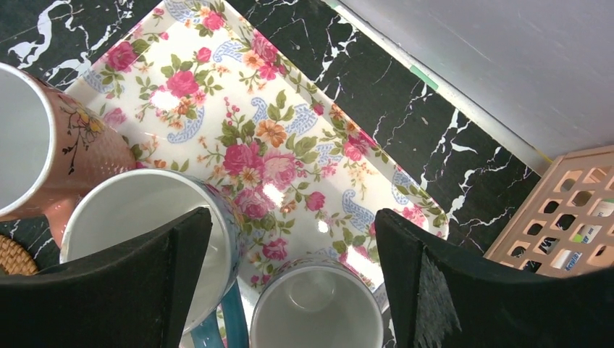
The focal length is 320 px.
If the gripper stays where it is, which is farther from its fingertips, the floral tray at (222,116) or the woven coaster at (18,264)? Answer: the woven coaster
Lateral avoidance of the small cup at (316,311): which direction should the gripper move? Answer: left
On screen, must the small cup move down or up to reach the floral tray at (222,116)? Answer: up
